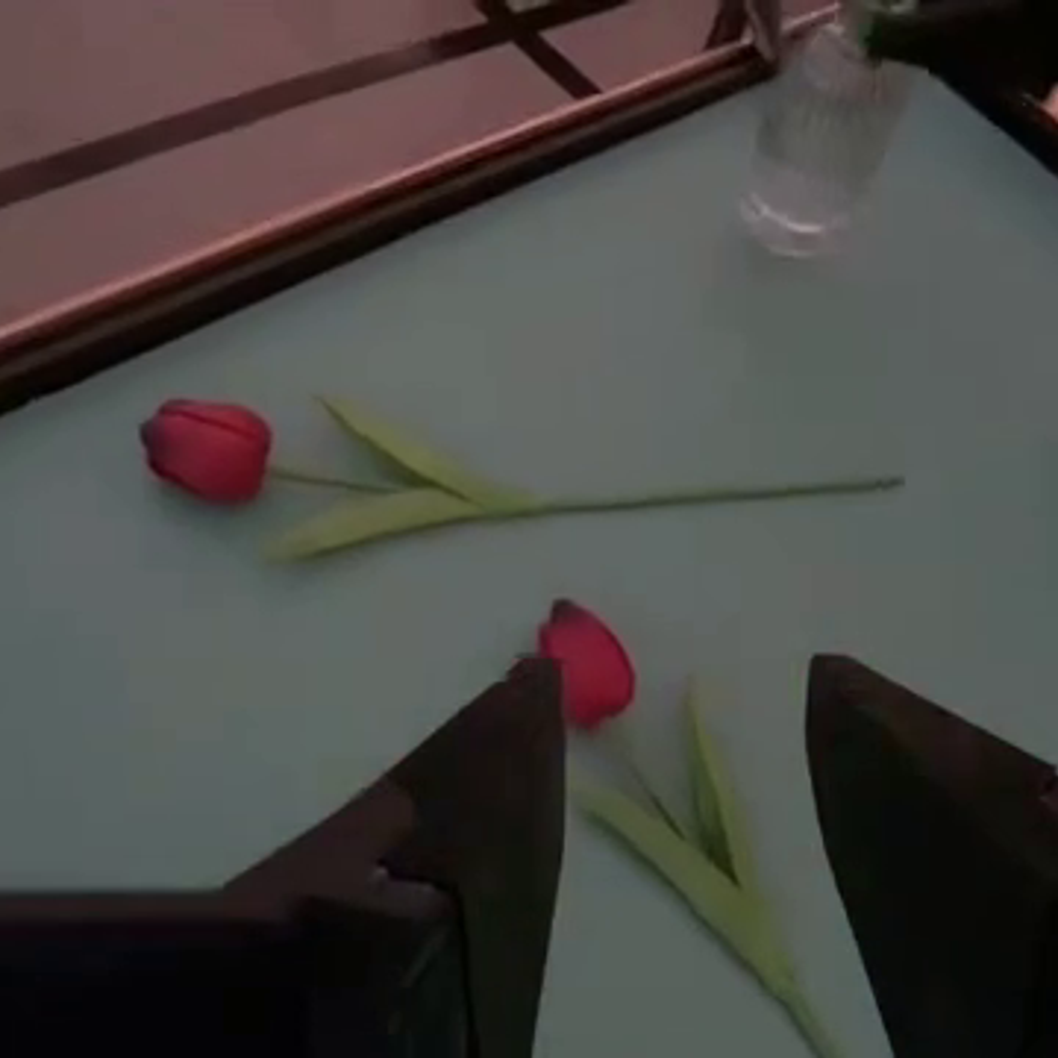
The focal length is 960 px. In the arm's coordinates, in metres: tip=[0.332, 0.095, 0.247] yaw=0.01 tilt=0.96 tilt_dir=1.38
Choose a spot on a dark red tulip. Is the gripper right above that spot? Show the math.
Dark red tulip: at (586, 662)
Where the gripper would land: (431, 1000)
Offset right in the picture ≈ 0.043 m
Offset up in the picture ≈ 0.114 m
Picture right, in the arm's axes = (cos(yaw), sin(yaw)) = (cos(0.01), sin(0.01)) = (1.000, 0.010)
Picture up, in the arm's axes = (-sin(yaw), cos(yaw)) = (-0.010, 1.000)
Move = offset right × picture right + offset up × picture up = 0.043 × (1.000, 0.010) + 0.114 × (-0.010, 1.000) = (0.042, 0.114) m
Goal = tip + move = (0.332, 0.095) + (0.042, 0.114) = (0.374, 0.209) m
Length of the move = √(0.042² + 0.114²) = 0.121 m
Lined up (within 0.02 m)? 0.121 ≥ 0.02, so no
